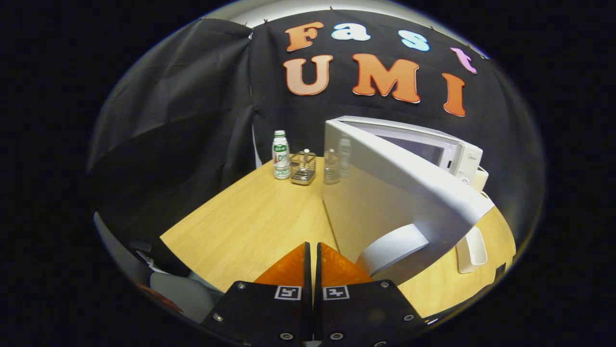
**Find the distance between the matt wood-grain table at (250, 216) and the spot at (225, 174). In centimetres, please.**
60.6

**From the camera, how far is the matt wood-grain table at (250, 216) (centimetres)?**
37.8

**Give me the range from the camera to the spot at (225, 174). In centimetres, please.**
84.5

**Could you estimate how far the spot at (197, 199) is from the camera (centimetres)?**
69.7

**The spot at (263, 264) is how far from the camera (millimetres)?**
248

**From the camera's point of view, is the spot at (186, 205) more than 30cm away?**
yes

